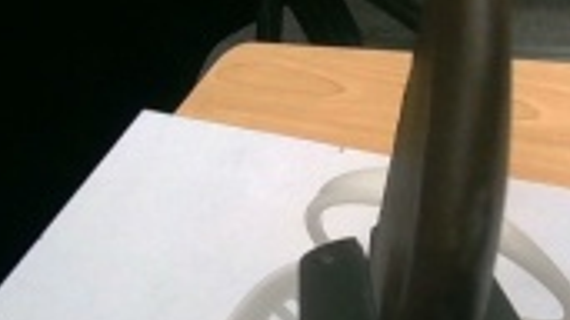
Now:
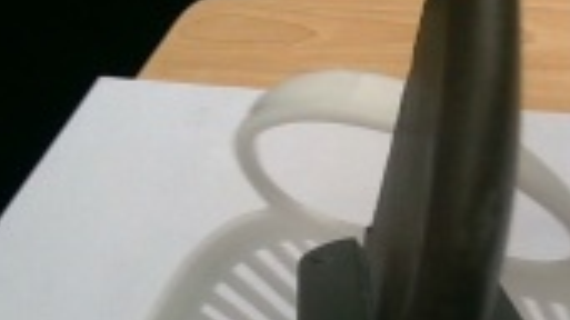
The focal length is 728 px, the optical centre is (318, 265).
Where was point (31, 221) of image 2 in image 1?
[74, 238]
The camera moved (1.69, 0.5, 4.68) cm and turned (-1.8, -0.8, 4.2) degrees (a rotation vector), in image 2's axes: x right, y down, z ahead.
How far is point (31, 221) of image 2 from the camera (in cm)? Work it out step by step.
Match in image 1: (74, 238)
Lens distortion: small
With the camera's turn undone = (74, 238) rotated by (1.8, 0.8, -4.2) degrees = (83, 233)
Parallax in x = 83 − 31 = 52 px
Pixels from centre = 83 − 318 = -235 px
Depth = (focal length × move right − pixels from centre × move ahead) ÷ parallax = (728 × 1.69 − (-235) × 4.68) ÷ 52 = (1230.32 − (-1099.8)) ÷ 52 = 2330.12 ÷ 52 = 44.8 cm
